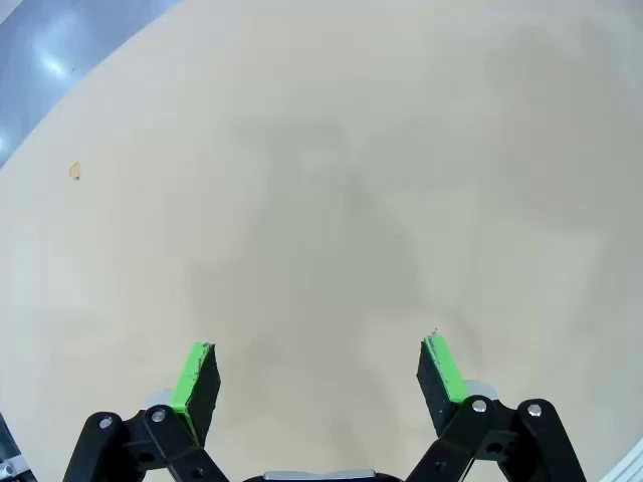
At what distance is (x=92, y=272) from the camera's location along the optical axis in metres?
0.27

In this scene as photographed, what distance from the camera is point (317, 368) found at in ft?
0.78

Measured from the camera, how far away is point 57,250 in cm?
27.4

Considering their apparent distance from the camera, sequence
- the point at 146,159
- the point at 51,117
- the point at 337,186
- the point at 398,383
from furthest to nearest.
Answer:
the point at 51,117 → the point at 146,159 → the point at 337,186 → the point at 398,383

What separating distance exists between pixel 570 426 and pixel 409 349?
153 mm

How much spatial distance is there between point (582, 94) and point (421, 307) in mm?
238

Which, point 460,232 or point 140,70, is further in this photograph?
point 140,70

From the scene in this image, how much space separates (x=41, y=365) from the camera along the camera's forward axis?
0.26 m

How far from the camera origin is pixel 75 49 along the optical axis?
1.40 meters

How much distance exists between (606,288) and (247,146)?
302 mm

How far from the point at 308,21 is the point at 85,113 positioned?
23.0cm

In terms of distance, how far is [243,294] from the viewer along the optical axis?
0.822 feet

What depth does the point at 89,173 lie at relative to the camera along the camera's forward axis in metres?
0.28

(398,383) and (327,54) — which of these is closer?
(398,383)

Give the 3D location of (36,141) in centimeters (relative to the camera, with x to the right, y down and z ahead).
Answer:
(-30.6, -11.4, 29.7)

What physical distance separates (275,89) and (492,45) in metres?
0.19

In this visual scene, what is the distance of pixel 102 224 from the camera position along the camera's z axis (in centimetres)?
27.1

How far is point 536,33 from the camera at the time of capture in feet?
0.83

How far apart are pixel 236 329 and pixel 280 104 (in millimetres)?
171

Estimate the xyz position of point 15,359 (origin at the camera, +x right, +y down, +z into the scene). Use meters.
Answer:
(-0.315, 0.117, 0.268)

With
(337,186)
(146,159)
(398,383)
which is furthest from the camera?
(146,159)

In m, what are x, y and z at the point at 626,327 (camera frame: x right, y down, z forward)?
(0.248, 0.066, 0.215)

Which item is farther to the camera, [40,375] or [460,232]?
[40,375]
